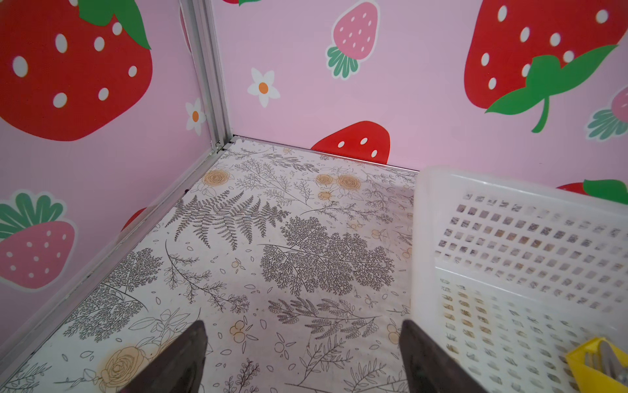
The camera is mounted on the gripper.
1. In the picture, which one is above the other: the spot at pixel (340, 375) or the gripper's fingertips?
The gripper's fingertips.
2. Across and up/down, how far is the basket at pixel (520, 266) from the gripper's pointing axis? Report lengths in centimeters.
23.2 cm to the right, then 7.0 cm down.
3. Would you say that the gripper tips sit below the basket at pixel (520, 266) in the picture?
Yes.
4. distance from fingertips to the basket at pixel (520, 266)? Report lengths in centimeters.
Approx. 26.9 cm.
